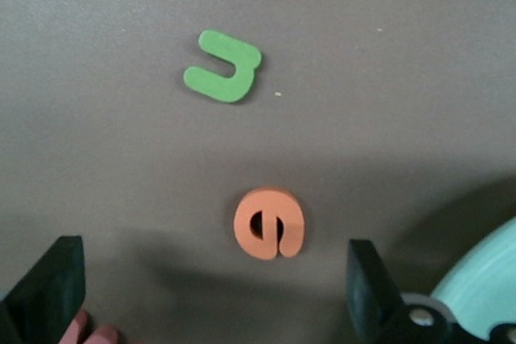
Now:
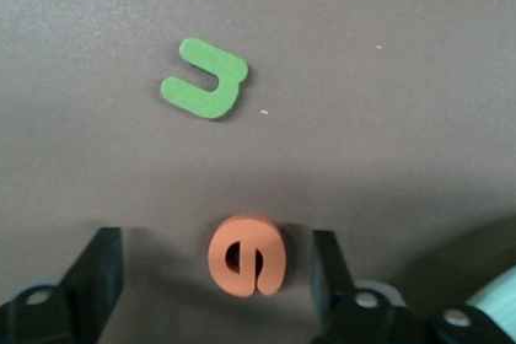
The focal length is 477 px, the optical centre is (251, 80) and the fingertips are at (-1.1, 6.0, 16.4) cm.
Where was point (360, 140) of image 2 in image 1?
[366, 115]
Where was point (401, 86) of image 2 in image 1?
[401, 64]
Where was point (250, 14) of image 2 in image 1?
[260, 5]
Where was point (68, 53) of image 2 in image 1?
[97, 49]
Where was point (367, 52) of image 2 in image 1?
[369, 35]
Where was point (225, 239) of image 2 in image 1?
[249, 209]
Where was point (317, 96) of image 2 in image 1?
[325, 77]
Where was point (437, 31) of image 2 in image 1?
[433, 12]
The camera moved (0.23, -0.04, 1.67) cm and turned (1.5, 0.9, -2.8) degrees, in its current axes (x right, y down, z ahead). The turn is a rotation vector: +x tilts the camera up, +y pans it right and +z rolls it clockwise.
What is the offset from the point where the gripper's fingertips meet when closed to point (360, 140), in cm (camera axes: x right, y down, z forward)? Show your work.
Match in image 1: (366, 115)
Lens distortion: small
Without the rotation = (366, 115) rotated by (-1.5, -0.9, 2.8) degrees = (356, 133)
Shift in y = 133 - 140 = -7 px, too small to triangulate
Estimated depth: about 16.3 cm
Right of the camera = (x - centre x) * depth / focal length = (360 - 251) * 16.3 / 477 = 3.7 cm
Down from the camera = (y - centre y) * depth / focal length = (140 - 80) * 16.3 / 477 = 2.1 cm
From the fingertips = (right, down, depth) - fingertips = (3.7, 2.1, 16.3) - (-1.1, 6.0, 16.4) = (4.8, -3.9, -0.1) cm
If I closed now, would that point be between the fingertips? no
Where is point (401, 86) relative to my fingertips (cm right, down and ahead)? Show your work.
Match in image 1: (401, 64)
Lens distortion: small
Without the rotation = (401, 64) rotated by (-1.5, -0.9, 2.8) degrees = (393, 84)
Shift in x = 393 - 401 = -8 px, too small to triangulate
Estimated depth: about 16.4 cm
Right of the camera = (x - centre x) * depth / focal length = (401 - 251) * 16.4 / 477 = 5.2 cm
Down from the camera = (y - centre y) * depth / focal length = (86 - 80) * 16.4 / 477 = 0.2 cm
From the fingertips = (right, down, depth) - fingertips = (5.2, 0.2, 16.4) - (-1.1, 6.0, 16.4) = (6.3, -5.8, 0.0) cm
If I closed now, would that point be between the fingertips? no
